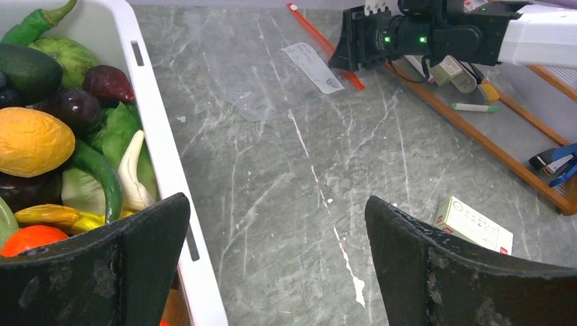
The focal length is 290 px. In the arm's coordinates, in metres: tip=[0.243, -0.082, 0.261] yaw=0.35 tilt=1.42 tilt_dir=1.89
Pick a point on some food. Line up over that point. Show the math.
Food: pixel (37, 137)
Where the gripper would land: (234, 278)
Offset right in the picture ≈ -0.177 m
Offset up in the picture ≈ 0.072 m
Picture right, in the arm's axes = (cos(yaw), sin(yaw)) = (cos(0.35), sin(0.35)) = (0.939, 0.343)
Picture up, in the arm's axes = (-sin(yaw), cos(yaw)) = (-0.343, 0.939)
Move = offset right × picture right + offset up × picture up = -0.177 × (0.939, 0.343) + 0.072 × (-0.343, 0.939) = (-0.191, 0.007) m
Target = tip + move = (0.243, -0.082) + (-0.191, 0.007) = (0.052, -0.075) m
Length of the move = √((-0.191)² + 0.007²) = 0.191 m
Already lined up (within 0.02 m)? 0.191 ≥ 0.02, so no
